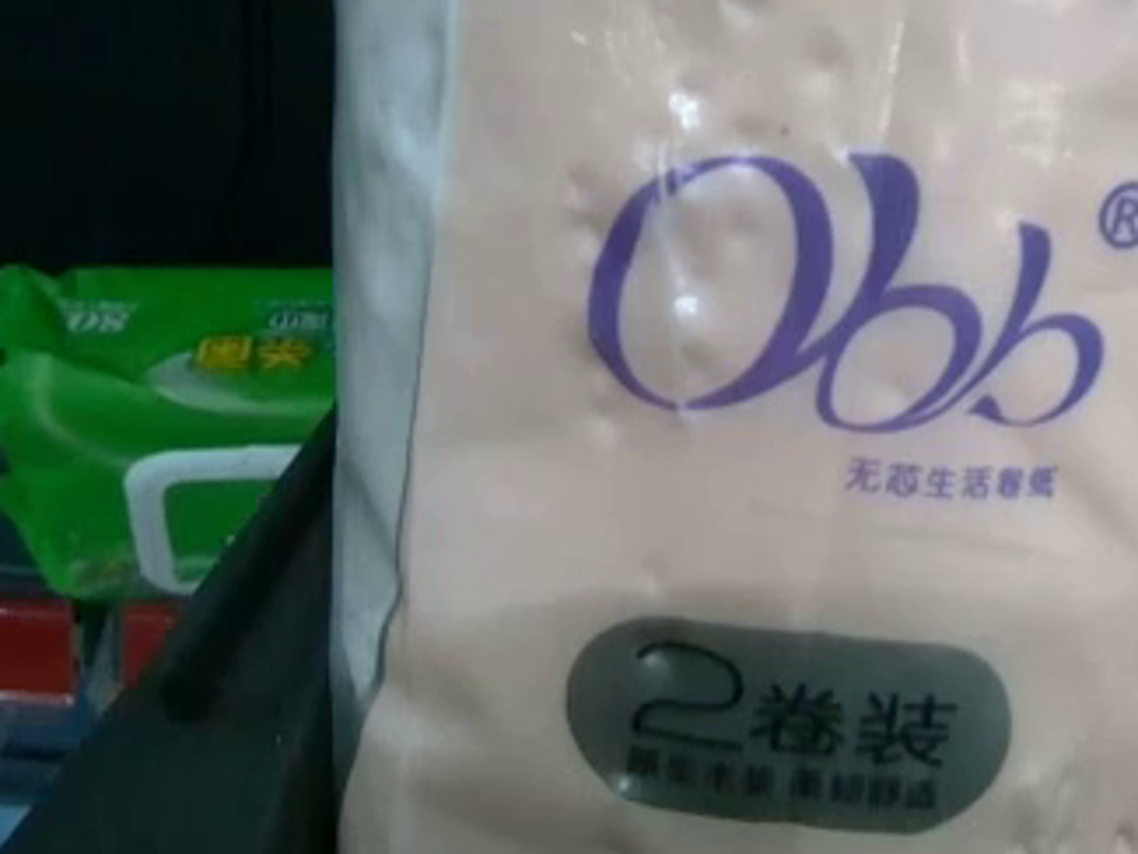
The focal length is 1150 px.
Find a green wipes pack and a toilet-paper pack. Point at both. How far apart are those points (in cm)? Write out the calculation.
Green wipes pack: pixel (145, 376), depth ≈ 32.0 cm
Toilet-paper pack: pixel (782, 442), depth ≈ 7.2 cm
Offset across the image ≈ 15.6 cm
Depth offset = 32.0 − 7.2 = 24.8 cm
Total distance = √(offset across the image² + depth offset²) = √(15.6² + 24.8²) = 29.3 cm
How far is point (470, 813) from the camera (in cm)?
7.9
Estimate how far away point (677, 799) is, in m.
0.077
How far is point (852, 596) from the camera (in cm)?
7.4
